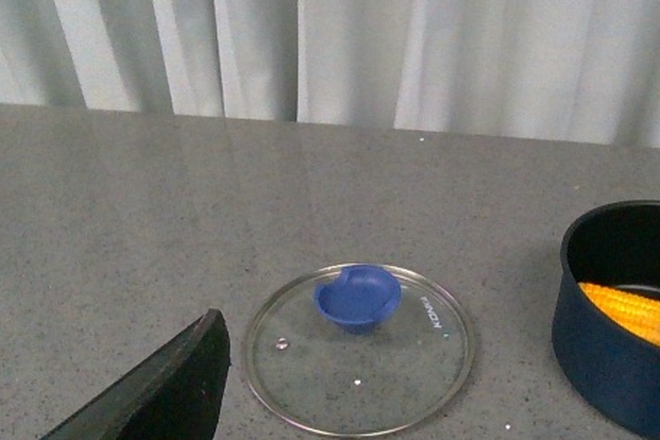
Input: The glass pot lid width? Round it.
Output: 12cm
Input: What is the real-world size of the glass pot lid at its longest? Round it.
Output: 17cm
